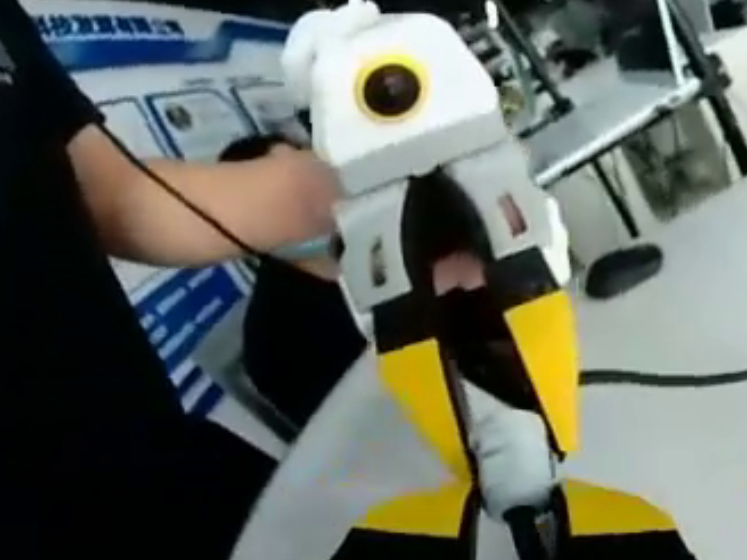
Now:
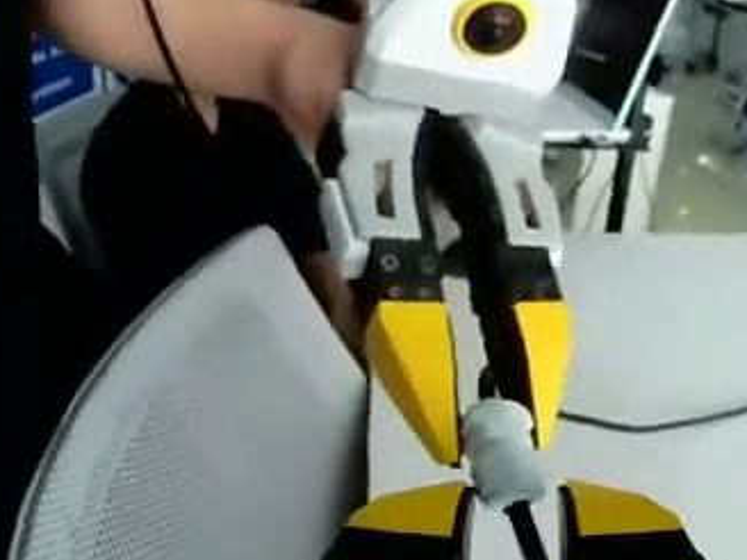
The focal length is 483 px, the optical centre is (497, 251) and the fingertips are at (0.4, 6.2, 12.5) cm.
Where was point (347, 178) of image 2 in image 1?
[347, 268]
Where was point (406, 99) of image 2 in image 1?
[379, 180]
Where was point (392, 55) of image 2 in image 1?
[340, 157]
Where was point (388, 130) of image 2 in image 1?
[379, 212]
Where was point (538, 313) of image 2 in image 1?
[528, 313]
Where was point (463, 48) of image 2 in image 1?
[382, 121]
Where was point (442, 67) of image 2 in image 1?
[381, 142]
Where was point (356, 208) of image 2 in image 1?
[355, 289]
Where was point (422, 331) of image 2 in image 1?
[417, 369]
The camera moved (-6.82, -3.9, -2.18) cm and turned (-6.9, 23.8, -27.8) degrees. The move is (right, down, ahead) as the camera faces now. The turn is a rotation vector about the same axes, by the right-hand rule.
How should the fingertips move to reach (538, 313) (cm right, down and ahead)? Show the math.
Match in image 1: (528, 313)
Lens distortion: small
With the camera's turn undone = (528, 313) rotated by (6.9, -23.8, 27.8) degrees = (308, 215)
Parallax in x = 308 - 538 = -230 px
Pixels from centre = 308 - 497 = -189 px
Depth = (focal length · move right - pixels from centre · move ahead) / parallax = (483 · (-6.82) - (-189) · (-2.18)) / (-230) = (-3294.06 - 412.02) / (-230) = -3706.08 / (-230) = 16.1 cm
Right of the camera = (x - centre x) · depth / focal length = (538 - 497) · 16.1 / 483 = 1.4 cm
Down from the camera = (y - centre y) · depth / focal length = (313 - 251) · 16.1 / 483 = 2.1 cm
From the fingertips = (right, down, depth) - fingertips = (1.4, 2.1, 16.1) - (0.4, 6.2, 12.5) = (1.0, -4.1, 3.6) cm
Between the fingers? no
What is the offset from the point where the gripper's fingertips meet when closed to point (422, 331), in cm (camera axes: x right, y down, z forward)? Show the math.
Match in image 1: (417, 369)
Lens distortion: small
With the camera's turn undone = (417, 369) rotated by (6.9, -23.8, 27.8) degrees = (149, 214)
Parallax in x = 149 - 422 = -273 px
Pixels from centre = 149 - 497 = -348 px
Depth = (focal length · move right - pixels from centre · move ahead) / parallax = (483 · (-6.82) - (-348) · (-2.18)) / (-273) = (-3294.06 - 758.64) / (-273) = -4052.7 / (-273) = 14.8 cm
Right of the camera = (x - centre x) · depth / focal length = (422 - 497) · 14.8 / 483 = -2.3 cm
Down from the camera = (y - centre y) · depth / focal length = (331 - 251) · 14.8 / 483 = 2.5 cm
From the fingertips = (right, down, depth) - fingertips = (-2.3, 2.5, 14.8) - (0.4, 6.2, 12.5) = (-2.7, -3.7, 2.3) cm
Between the fingers? no
